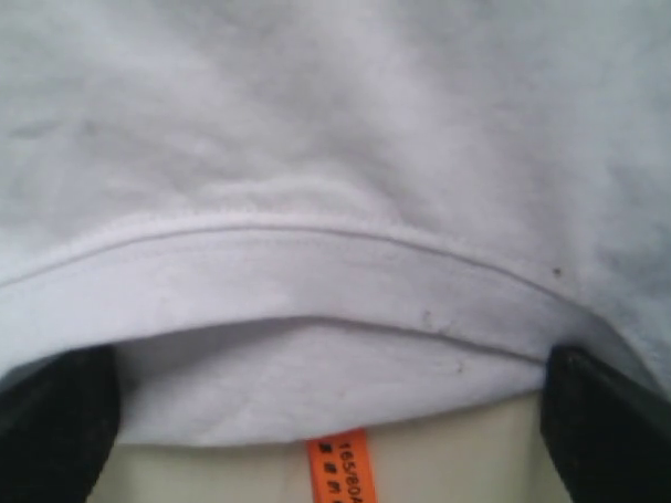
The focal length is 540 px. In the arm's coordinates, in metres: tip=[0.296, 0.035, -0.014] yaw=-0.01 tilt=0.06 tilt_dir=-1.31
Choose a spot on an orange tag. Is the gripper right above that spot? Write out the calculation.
Orange tag: pixel (342, 472)
Spot straight below the gripper: (336, 386)
Gap right in the image ≈ 0.001 m
Gap up in the image ≈ -0.017 m
Image right, in the arm's axes = (cos(yaw), sin(yaw)) = (cos(-0.01), sin(-0.01)) = (1.000, -0.010)
Image up, in the arm's axes = (-sin(yaw), cos(yaw)) = (0.010, 1.000)
Move = gap right * image right + gap up * image up = 0.001 * (1.000, -0.010) + (-0.017) * (0.010, 1.000) = (0.001, -0.017) m
Target = tip + move = (0.296, 0.035) + (0.001, -0.017) = (0.297, 0.018) m
Length of the move = sqrt(0.001^2 + (-0.017)^2) = 0.017 m
Lined up (within 0.02 m)? 0.017 < 0.02, so yes
